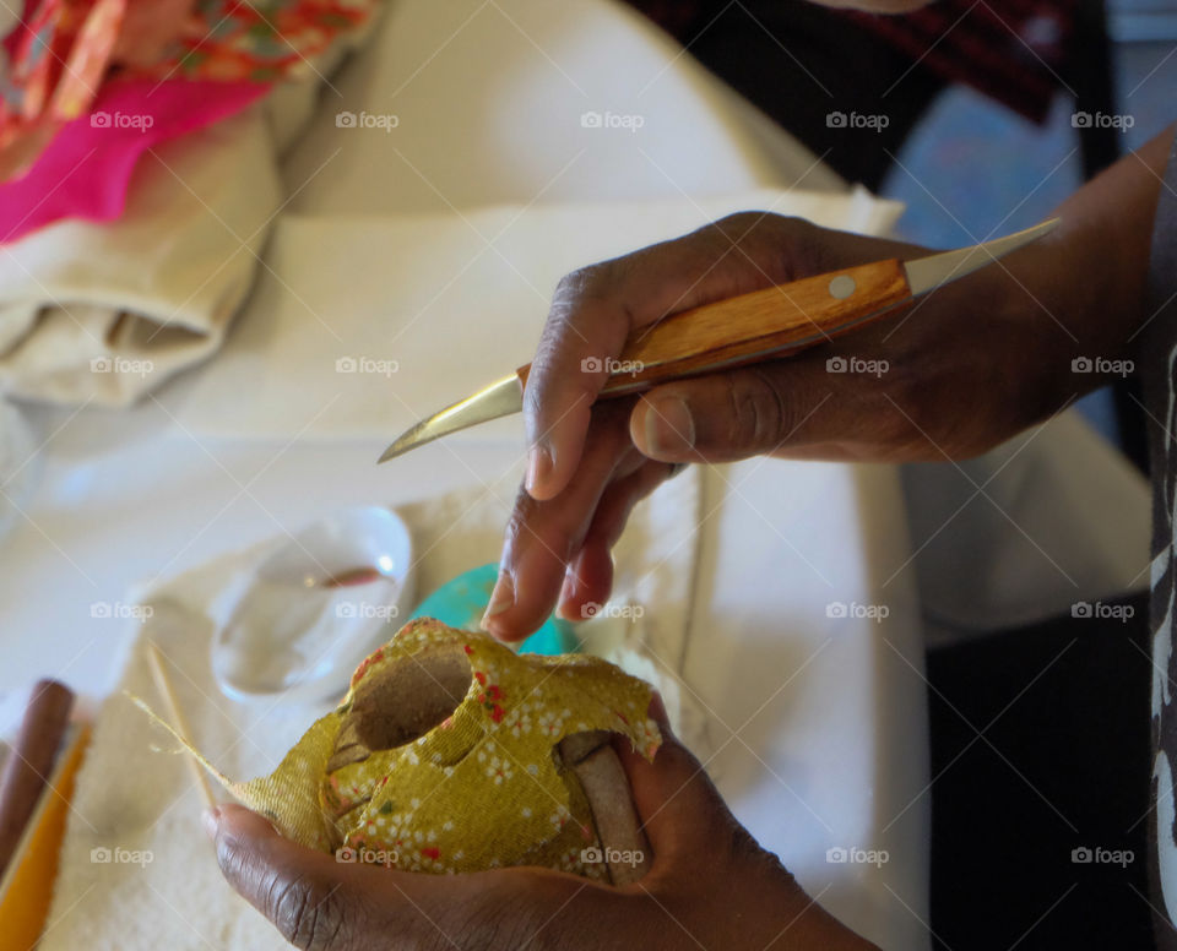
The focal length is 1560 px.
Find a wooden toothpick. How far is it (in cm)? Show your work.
Position in the image: (178, 718)
Edges: (147, 641), (212, 808)
Span in the image = √((212 − 147)² + (808 − 641)²) = 179 px
True span ≈ 5.8 cm
Distance = focal length × true span ÷ span in the image = 1560 × 5.8 ÷ 179 = 50.5 cm
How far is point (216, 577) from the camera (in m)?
0.535
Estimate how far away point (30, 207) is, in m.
0.613
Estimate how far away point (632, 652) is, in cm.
48.9
